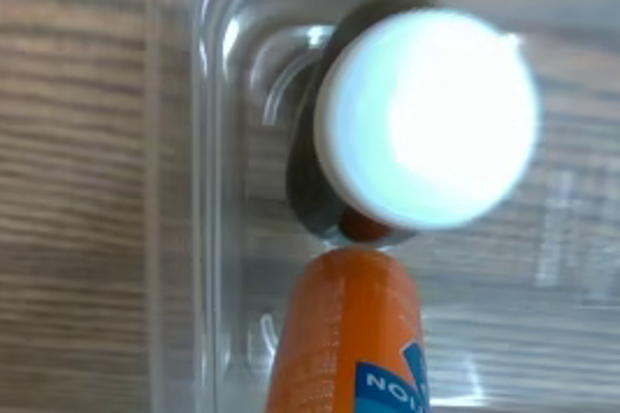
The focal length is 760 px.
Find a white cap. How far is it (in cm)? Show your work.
Location: (428, 98)
Endpoints: (426, 10), (426, 228)
Apparent span = 228 − 10 = 218 px
Real span ≈ 2.8 cm
Depth = focal length × real span ÷ apparent span = 760 × 2.8 ÷ 218 = 9.8 cm
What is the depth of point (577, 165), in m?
0.220
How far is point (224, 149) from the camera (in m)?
0.210
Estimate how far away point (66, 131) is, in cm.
20.5
